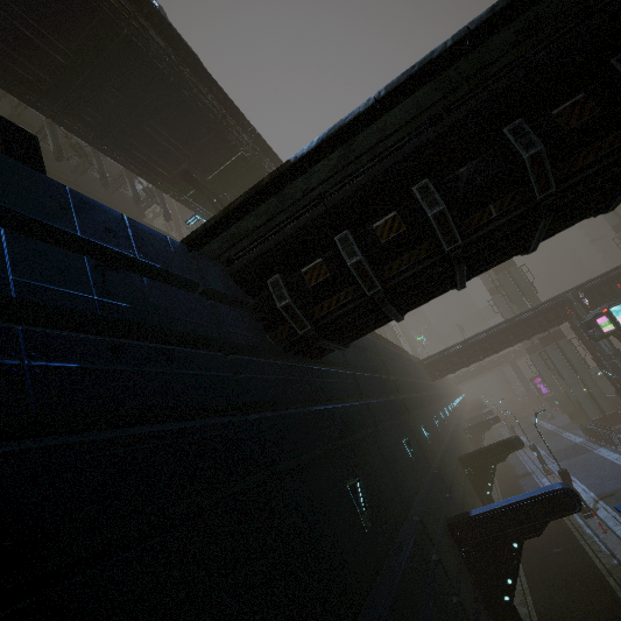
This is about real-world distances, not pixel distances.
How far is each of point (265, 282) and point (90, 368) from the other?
387 centimetres

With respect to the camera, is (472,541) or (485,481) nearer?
(472,541)

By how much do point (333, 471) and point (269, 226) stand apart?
15.1 ft

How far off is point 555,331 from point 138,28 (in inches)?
1659

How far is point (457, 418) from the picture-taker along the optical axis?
40.9 meters

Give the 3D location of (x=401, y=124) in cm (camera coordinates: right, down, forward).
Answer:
(133, -275, 582)

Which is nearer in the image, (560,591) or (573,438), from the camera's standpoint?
(560,591)

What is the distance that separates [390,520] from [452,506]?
714cm

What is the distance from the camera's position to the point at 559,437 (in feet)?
134

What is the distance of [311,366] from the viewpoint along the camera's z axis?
8155 mm

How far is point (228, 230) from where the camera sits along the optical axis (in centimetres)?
621

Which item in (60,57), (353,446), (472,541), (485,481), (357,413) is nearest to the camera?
(353,446)

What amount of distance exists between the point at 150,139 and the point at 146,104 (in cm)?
161

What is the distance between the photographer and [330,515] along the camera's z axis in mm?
5768

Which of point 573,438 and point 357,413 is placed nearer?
point 357,413

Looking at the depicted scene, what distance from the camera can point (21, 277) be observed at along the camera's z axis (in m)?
2.94

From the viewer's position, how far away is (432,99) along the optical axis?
566 centimetres

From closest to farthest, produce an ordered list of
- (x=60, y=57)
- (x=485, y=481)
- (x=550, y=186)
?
(x=550, y=186)
(x=60, y=57)
(x=485, y=481)

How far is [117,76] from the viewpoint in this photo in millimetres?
13954

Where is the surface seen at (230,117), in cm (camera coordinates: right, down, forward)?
(-382, -899, 1793)

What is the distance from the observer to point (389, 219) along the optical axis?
5867 millimetres

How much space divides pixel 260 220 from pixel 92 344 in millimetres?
3828

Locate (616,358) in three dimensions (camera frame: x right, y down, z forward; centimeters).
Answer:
(2300, 371, 2906)
